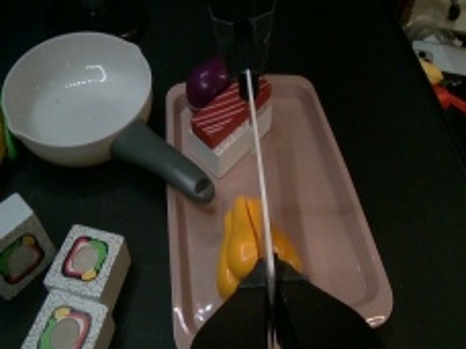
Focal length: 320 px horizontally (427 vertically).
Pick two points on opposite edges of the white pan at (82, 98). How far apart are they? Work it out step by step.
True span ~ 10.2 cm
Opposite edges: (103, 159), (134, 45)
Span in pixels = sqrt((134 - 103)**2 + (159 - 45)**2) = 118 px
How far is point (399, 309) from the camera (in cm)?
23.7
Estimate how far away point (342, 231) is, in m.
0.265
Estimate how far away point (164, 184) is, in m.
0.275
